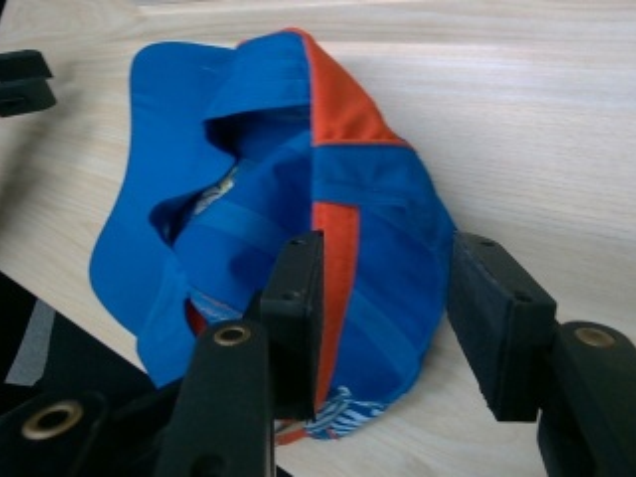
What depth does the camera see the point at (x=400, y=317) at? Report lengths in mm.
171 mm.
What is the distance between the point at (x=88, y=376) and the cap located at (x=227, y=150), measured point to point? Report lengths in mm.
Approximately 273 mm.
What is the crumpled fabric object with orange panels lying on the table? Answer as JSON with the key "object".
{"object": "cap"}
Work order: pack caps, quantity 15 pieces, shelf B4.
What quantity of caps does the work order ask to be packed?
The work order asks for 15 pieces to be packed.
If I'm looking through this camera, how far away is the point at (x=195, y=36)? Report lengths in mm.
The depth is 313 mm.
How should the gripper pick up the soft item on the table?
Pinch the fabric gently and lift slowly
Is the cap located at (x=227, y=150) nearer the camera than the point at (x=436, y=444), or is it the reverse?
The point at (x=436, y=444) is nearer the lens.
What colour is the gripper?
Black
